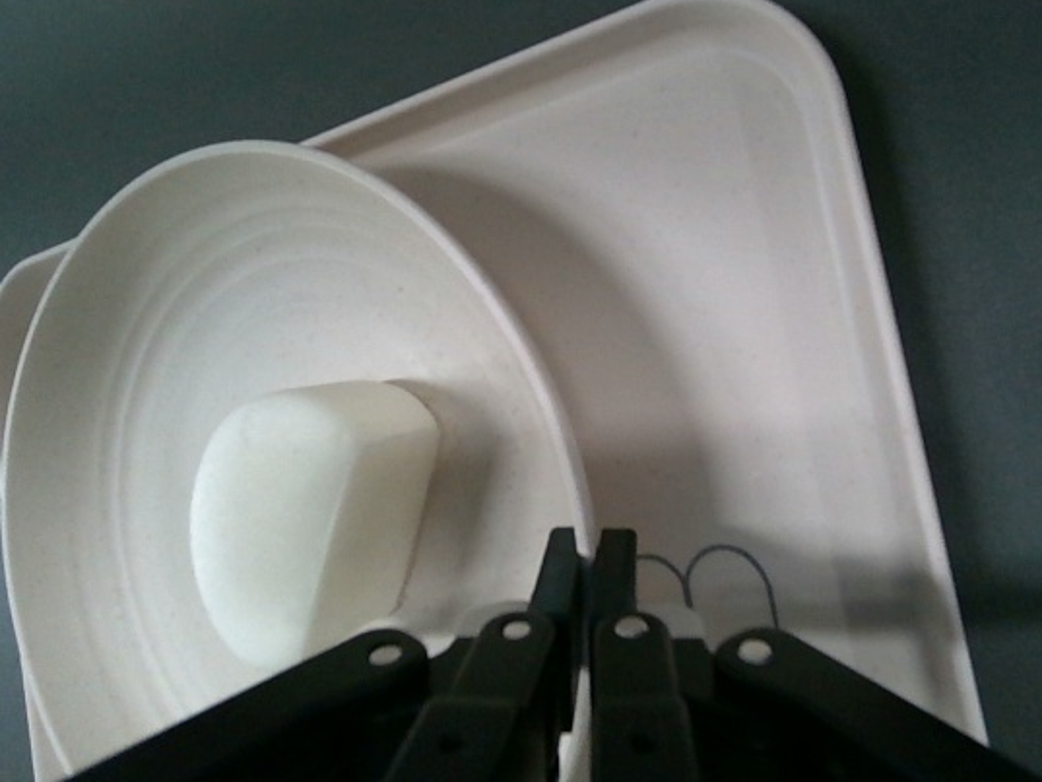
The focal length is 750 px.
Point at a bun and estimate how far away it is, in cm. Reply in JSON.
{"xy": [311, 511], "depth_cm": 15.1}
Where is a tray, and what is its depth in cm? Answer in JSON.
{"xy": [755, 317], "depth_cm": 16.6}
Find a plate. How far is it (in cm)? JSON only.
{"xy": [214, 297], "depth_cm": 19.7}
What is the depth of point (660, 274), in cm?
17.5
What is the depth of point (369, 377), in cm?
18.7
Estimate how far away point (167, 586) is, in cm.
20.2
